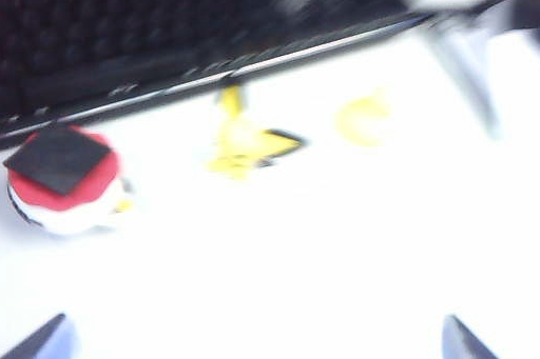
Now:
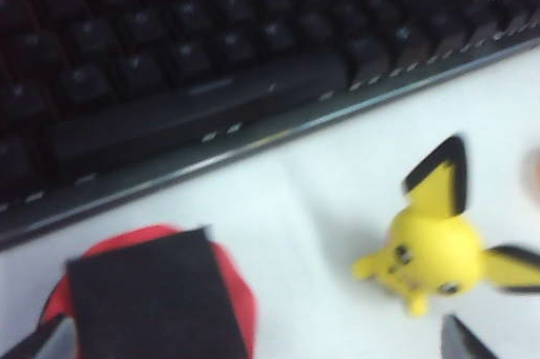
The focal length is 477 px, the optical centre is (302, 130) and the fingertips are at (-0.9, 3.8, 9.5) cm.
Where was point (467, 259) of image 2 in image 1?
[248, 136]
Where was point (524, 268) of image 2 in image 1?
[282, 141]
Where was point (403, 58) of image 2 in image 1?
[235, 51]
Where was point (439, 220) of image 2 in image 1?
[233, 120]
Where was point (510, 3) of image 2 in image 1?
[319, 19]
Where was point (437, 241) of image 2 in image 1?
[231, 130]
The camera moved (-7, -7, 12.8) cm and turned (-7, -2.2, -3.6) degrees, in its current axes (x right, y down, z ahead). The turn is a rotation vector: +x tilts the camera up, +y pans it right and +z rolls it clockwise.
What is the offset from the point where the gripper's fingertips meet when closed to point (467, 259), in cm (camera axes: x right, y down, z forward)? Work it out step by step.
Match in image 1: (248, 136)
Lens distortion: small
With the camera's turn undone = (248, 136) rotated by (7, 2.2, 3.6) degrees = (268, 75)
Shift in x = 268 - 467 = -199 px
Pixels from centre = 268 - 302 = -34 px
Depth = (focal length × move right - pixels from centre × move ahead) / shift = (477 × (-7) - (-34) × 12.8) / (-199) = (-3339 - (-435.2)) / (-199) = -2903.8 / (-199) = 14.6 cm
Right of the camera = (x - centre x) × depth / focal length = (467 - 302) × 14.6 / 477 = 5.1 cm
Down from the camera = (y - centre y) × depth / focal length = (259 - 130) × 14.6 / 477 = 3.9 cm
From the fingertips = (right, down, depth) - fingertips = (5.1, 3.9, 14.6) - (-0.9, 3.8, 9.5) = (6.0, 0.1, 5.1) cm
Would closing now pinch that exact spot? no
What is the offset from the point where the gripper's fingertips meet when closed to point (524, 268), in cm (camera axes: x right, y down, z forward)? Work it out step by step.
Match in image 1: (282, 141)
Lens distortion: small
With the camera's turn undone = (282, 141) rotated by (7, 2.2, 3.6) degrees = (301, 82)
Shift in x = 301 - 524 = -223 px
Pixels from centre = 301 - 302 = -1 px
Depth = (focal length × move right - pixels from centre × move ahead) / shift = (477 × (-7) - (-1) × 12.8) / (-223) = (-3339 - (-12.8)) / (-223) = -3326.2 / (-223) = 14.9 cm
Right of the camera = (x - centre x) × depth / focal length = (524 - 302) × 14.9 / 477 = 6.9 cm
Down from the camera = (y - centre y) × depth / focal length = (268 - 130) × 14.9 / 477 = 4.3 cm
From the fingertips = (right, down, depth) - fingertips = (6.9, 4.3, 14.9) - (-0.9, 3.8, 9.5) = (7.8, 0.5, 5.4) cm
Would closing now pinch that exact spot? no
